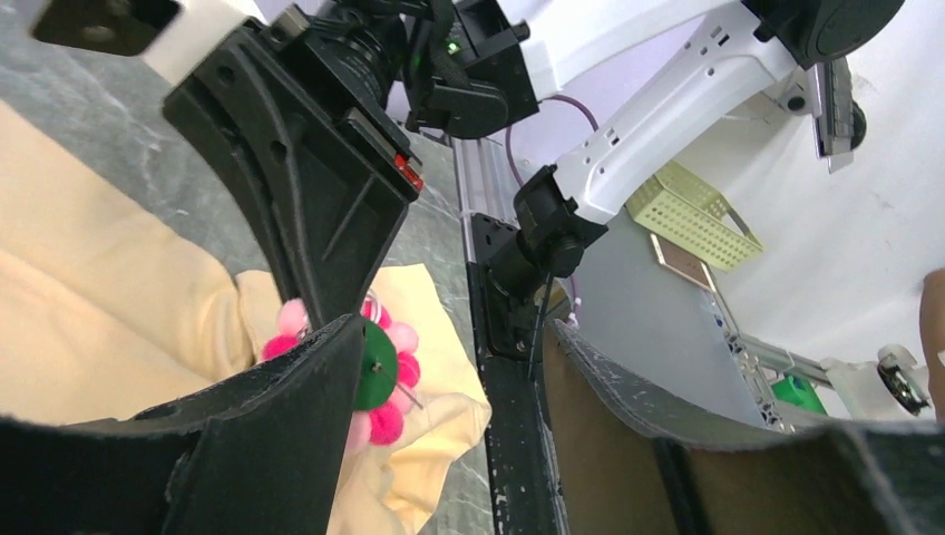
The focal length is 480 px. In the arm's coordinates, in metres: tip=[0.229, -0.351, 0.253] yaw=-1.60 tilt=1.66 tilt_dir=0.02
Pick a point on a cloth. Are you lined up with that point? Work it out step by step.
Cloth: at (133, 326)
Where the gripper would land if it went straight down: (371, 419)
Error right in the picture ≈ -0.127 m
Error up in the picture ≈ 0.104 m
Picture right, in the arm's axes = (cos(yaw), sin(yaw)) = (cos(-1.60), sin(-1.60)) = (-0.029, -1.000)
Picture up, in the arm's axes = (-sin(yaw), cos(yaw)) = (1.000, -0.029)
Move = error right × picture right + error up × picture up = -0.127 × (-0.029, -1.000) + 0.104 × (1.000, -0.029) = (0.108, 0.124) m
Target = tip + move = (0.229, -0.351) + (0.108, 0.124) = (0.337, -0.227) m
Distance to move = √(0.108² + 0.124²) = 0.164 m
Lined up (within 0.02 m)? 0.164 ≥ 0.02, so no
